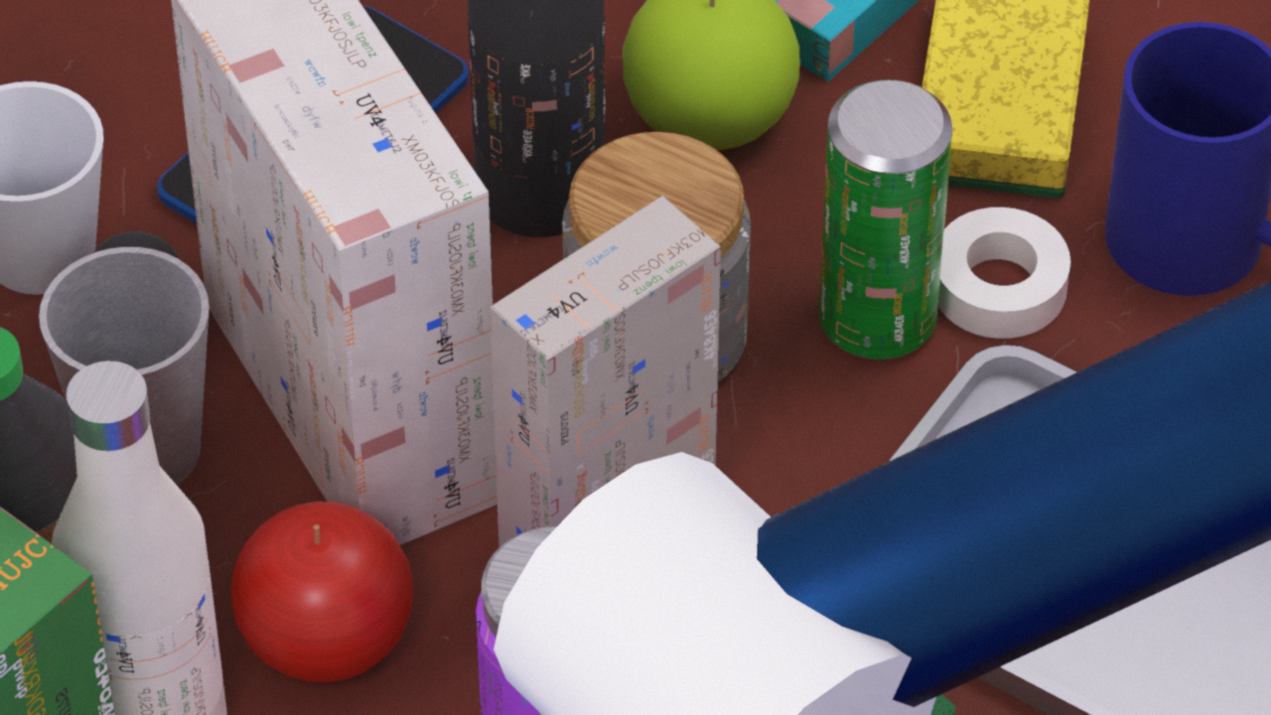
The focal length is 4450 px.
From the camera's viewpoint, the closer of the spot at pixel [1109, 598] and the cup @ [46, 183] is the spot at pixel [1109, 598].
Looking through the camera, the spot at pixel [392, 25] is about 7 feet away.
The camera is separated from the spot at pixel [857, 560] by 5 feet.
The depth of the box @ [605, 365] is 6 feet.
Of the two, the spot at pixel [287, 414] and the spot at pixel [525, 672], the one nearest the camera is the spot at pixel [525, 672].
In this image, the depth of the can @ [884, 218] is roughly 6 feet.
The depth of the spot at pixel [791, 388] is 6 feet.
